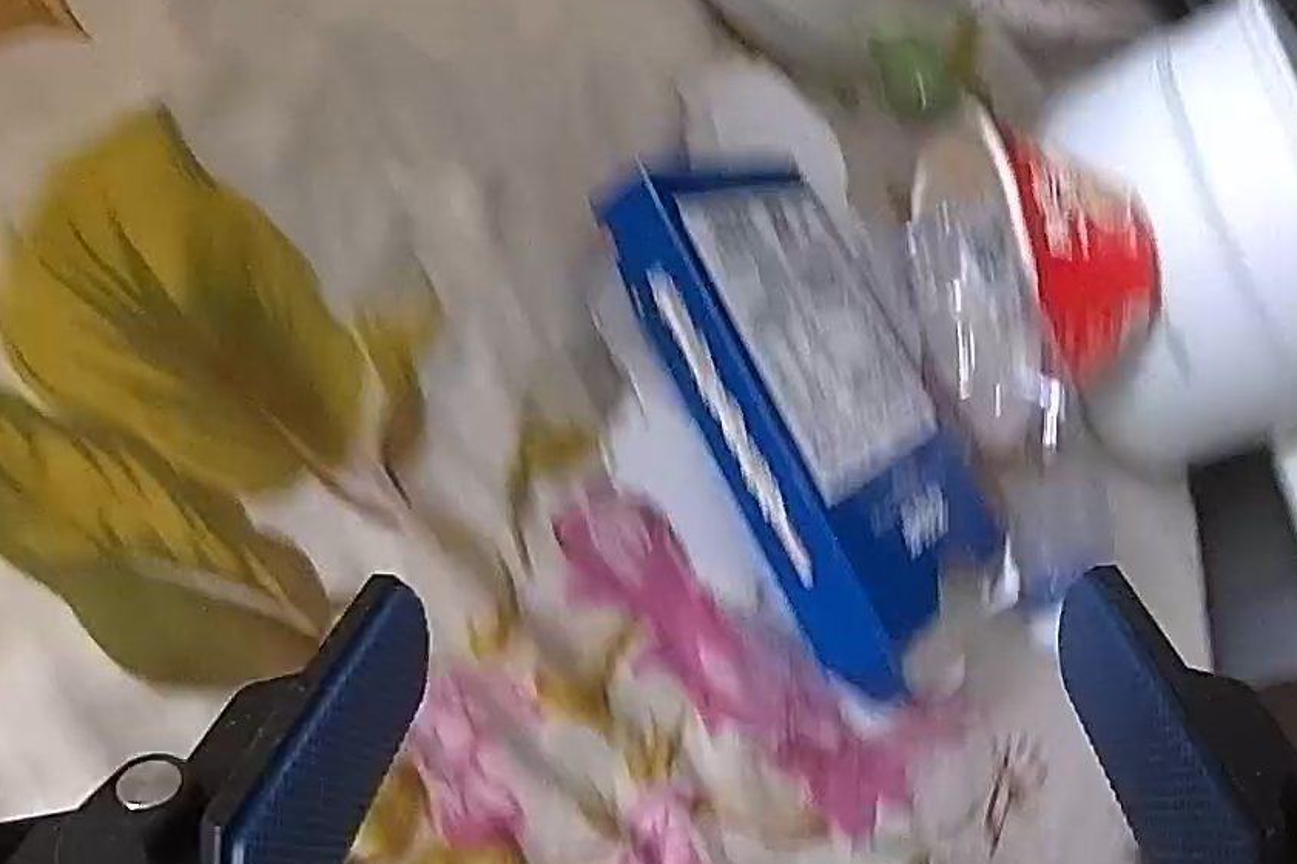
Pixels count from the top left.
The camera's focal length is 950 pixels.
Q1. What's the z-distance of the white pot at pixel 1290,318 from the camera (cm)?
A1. 37.8cm

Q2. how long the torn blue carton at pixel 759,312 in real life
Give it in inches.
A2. 6.1in

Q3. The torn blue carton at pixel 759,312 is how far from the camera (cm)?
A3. 27.8cm

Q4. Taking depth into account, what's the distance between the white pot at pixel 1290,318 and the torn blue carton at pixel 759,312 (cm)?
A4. 26.1cm

